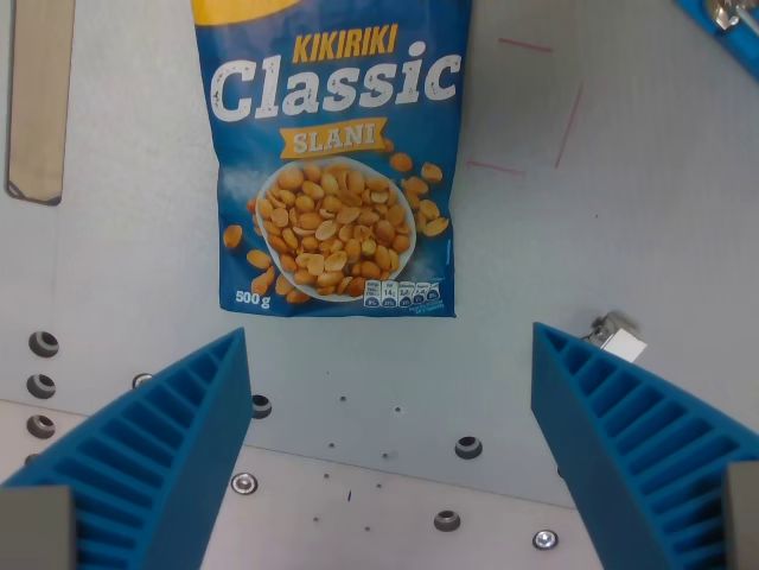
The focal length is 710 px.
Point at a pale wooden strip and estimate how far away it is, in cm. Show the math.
Location: (36, 95)
Opposite edges: (9, 99), (67, 103)
Span in the image = sqrt((67 - 9)^2 + (103 - 99)^2) = 58 px
Real span: about 2.5 cm
Depth = focal length * real span / span in the image = 710 * 2.5 / 58 = 30.6 cm
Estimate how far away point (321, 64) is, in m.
0.296
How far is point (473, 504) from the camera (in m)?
0.407
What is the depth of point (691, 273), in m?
0.350
